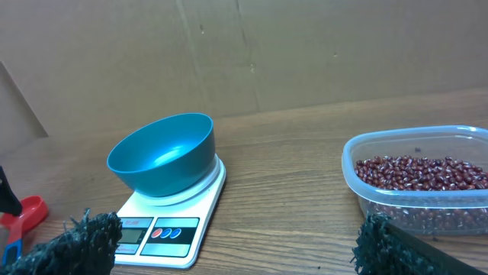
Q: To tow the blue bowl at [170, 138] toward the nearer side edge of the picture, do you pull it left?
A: yes
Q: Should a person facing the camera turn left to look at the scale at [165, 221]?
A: no
